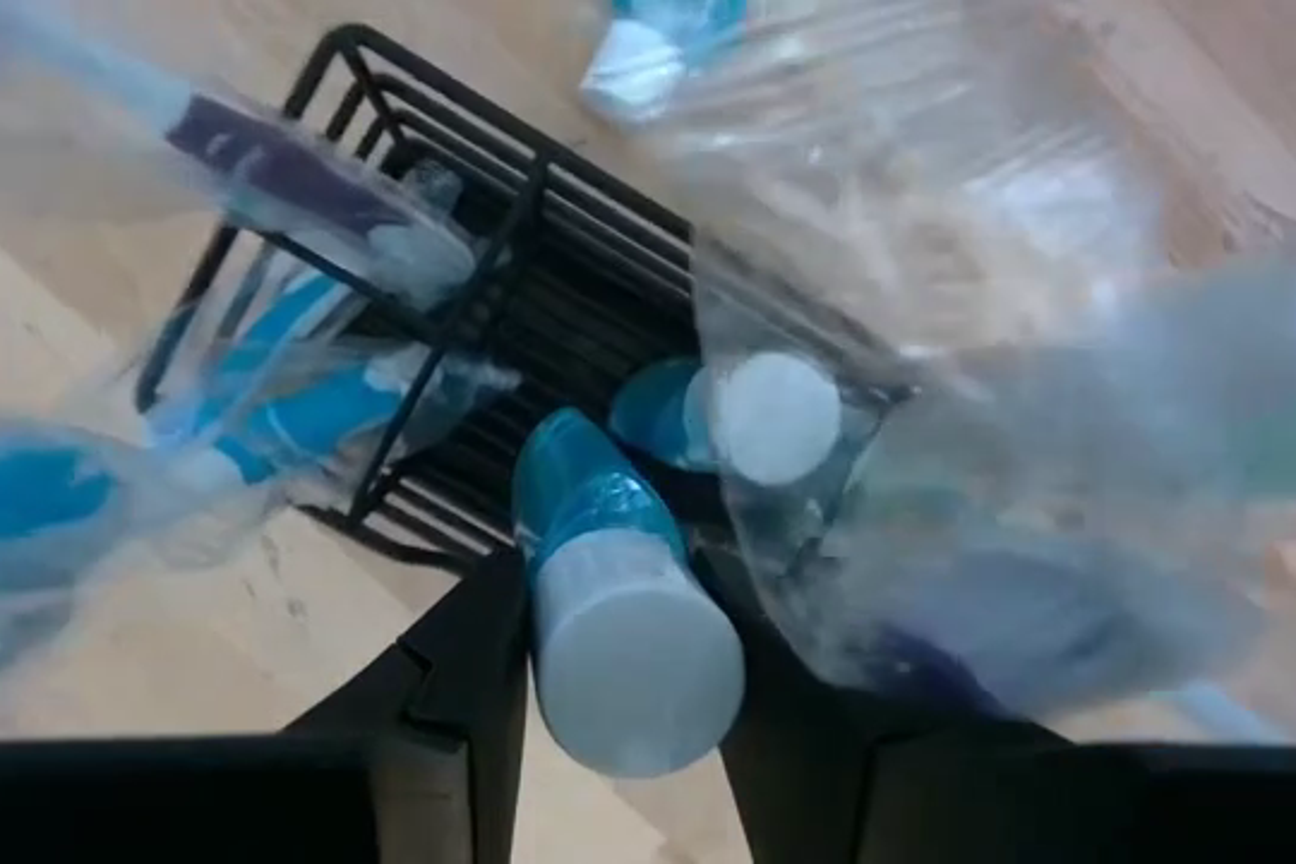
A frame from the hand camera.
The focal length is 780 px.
Operator: Give your best guess for how wide the white cap at pixel 639,651 is. Answer in centimetres.
Robot: 2.1
Operator: In this picture, how far from the camera is the white cap at pixel 639,651 (centimetres)?
Robot: 7.9
